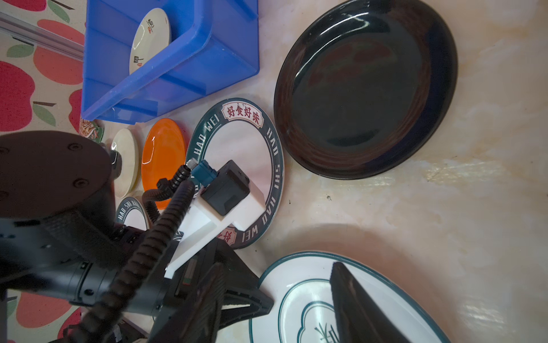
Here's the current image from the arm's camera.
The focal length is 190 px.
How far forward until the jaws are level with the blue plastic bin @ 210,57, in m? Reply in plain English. Depth-wise, along the approach, the blue plastic bin @ 210,57 lies in front of the fingers by 0.172 m.
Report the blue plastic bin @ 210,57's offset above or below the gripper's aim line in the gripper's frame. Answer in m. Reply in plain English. In the gripper frame, the vertical correction needed to align with the blue plastic bin @ 210,57 is 0.090 m up.
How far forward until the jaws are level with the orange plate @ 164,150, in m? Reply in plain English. Depth-wise, along the approach, the orange plate @ 164,150 lies in front of the fingers by 0.270 m.
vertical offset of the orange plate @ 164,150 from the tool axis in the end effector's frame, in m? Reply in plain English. The up/down move of the end effector in its own frame that lines it up with the orange plate @ 164,150 is 0.052 m down.
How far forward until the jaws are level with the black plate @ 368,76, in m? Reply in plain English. Depth-wise, along the approach, the black plate @ 368,76 lies in front of the fingers by 0.126 m.
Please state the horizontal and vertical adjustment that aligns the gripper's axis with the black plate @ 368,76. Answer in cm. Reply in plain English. Aligning the claw with the black plate @ 368,76 in the gripper's frame takes 8.5 cm right and 7.5 cm up.
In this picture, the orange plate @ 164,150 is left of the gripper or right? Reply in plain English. Relative to my fingers, the orange plate @ 164,150 is on my left.
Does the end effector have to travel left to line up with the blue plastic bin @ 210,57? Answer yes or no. Yes.
